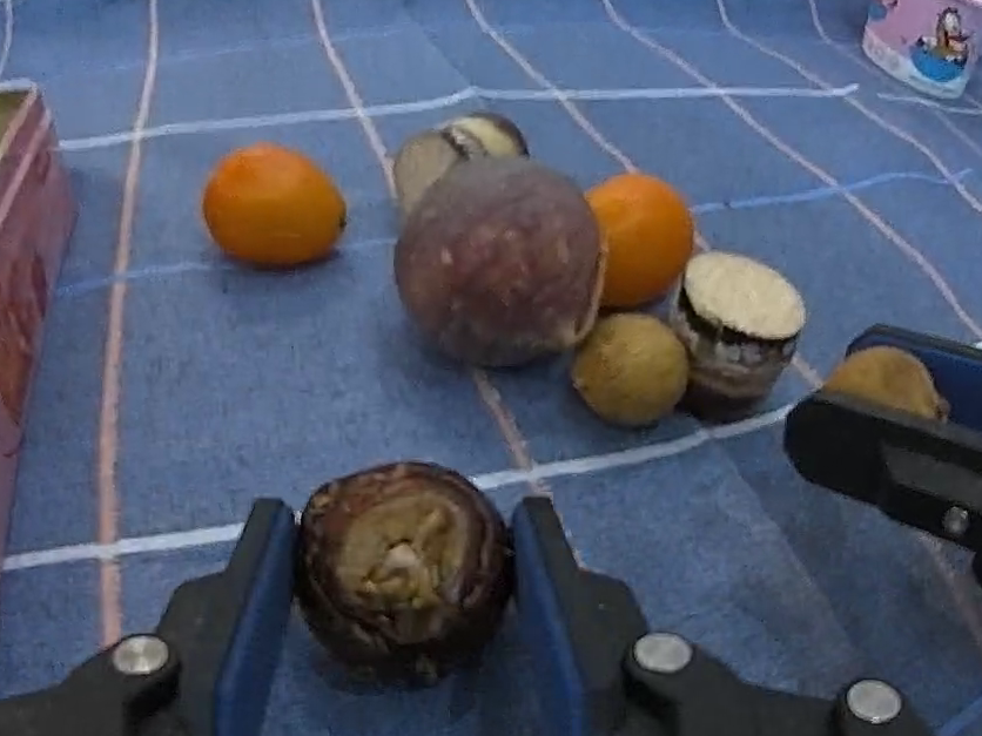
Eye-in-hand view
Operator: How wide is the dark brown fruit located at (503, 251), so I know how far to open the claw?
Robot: 4.6 centimeters
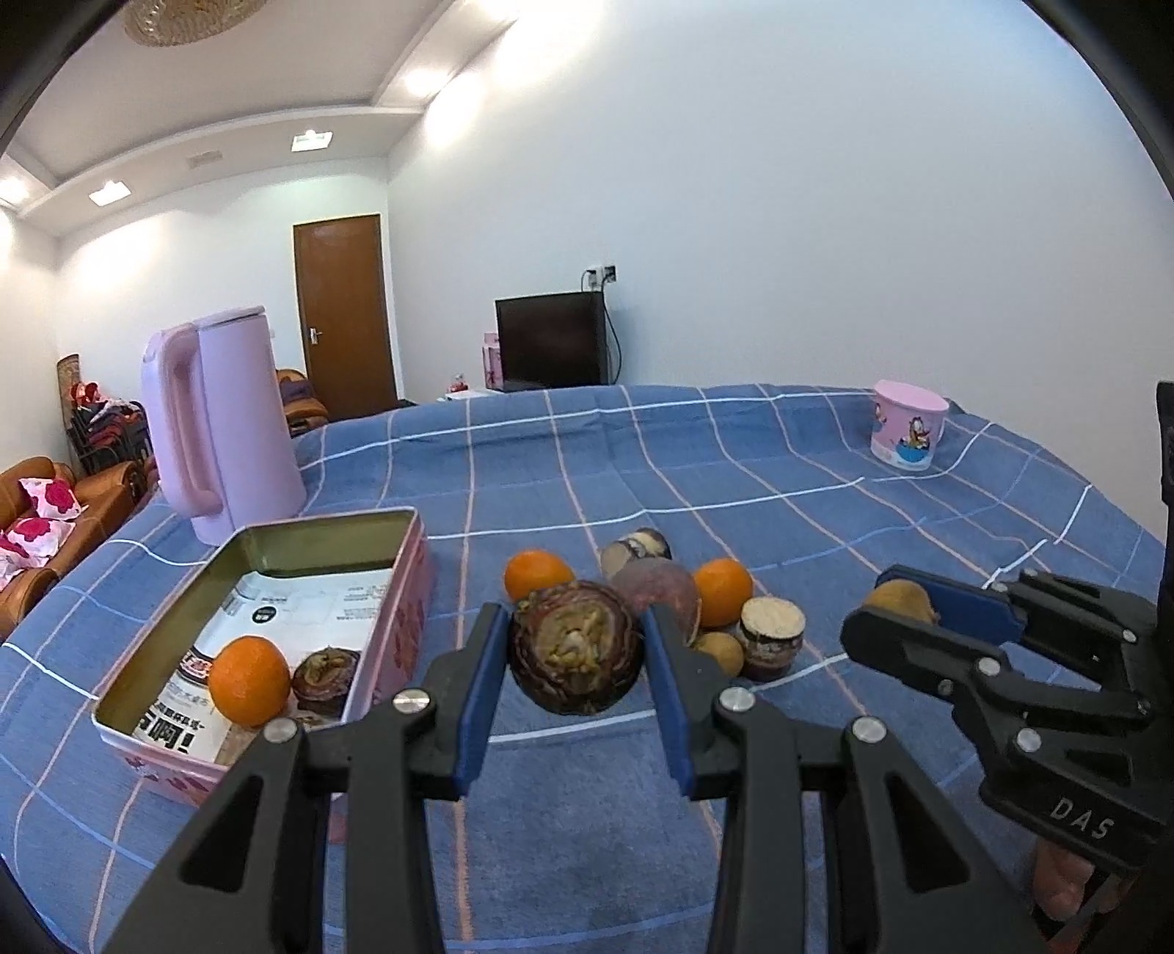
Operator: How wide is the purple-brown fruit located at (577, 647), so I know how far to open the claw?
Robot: 3.3 centimeters
